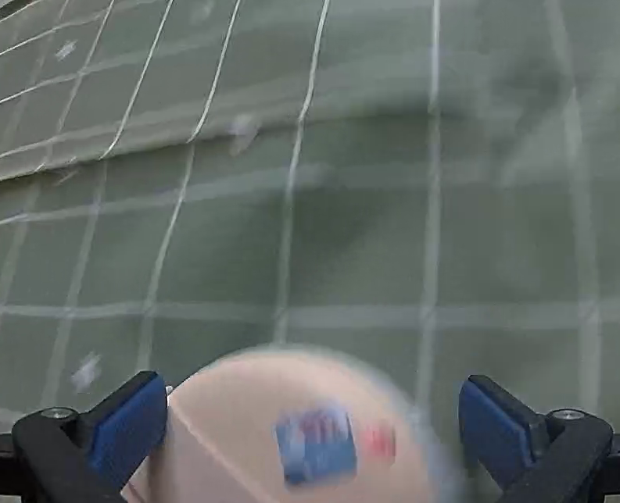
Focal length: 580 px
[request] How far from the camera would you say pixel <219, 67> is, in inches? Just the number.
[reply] 9.9
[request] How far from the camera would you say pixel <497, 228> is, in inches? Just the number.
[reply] 6.8
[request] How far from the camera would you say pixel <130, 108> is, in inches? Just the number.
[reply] 10.4
